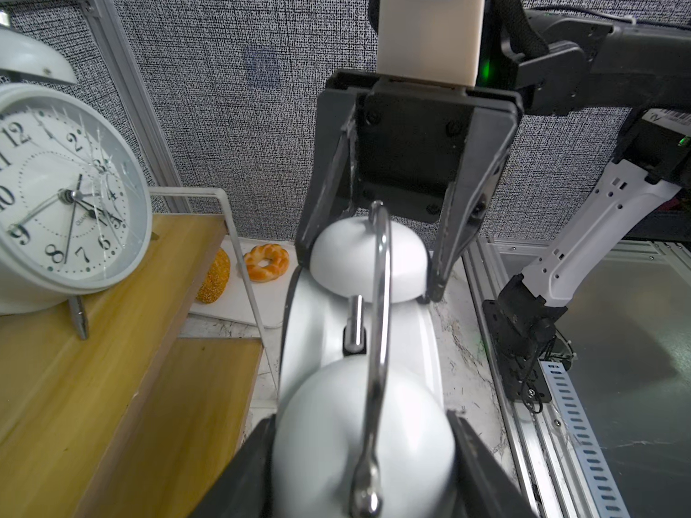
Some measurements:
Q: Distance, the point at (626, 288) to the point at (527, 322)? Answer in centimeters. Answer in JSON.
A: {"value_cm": 41}
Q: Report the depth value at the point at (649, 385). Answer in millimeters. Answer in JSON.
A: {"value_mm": 510}
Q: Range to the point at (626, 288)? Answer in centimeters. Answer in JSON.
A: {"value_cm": 67}
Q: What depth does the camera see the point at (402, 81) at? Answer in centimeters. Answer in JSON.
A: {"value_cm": 15}
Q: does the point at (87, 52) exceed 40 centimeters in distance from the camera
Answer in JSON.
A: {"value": true}
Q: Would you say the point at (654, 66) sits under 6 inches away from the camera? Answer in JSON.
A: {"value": false}
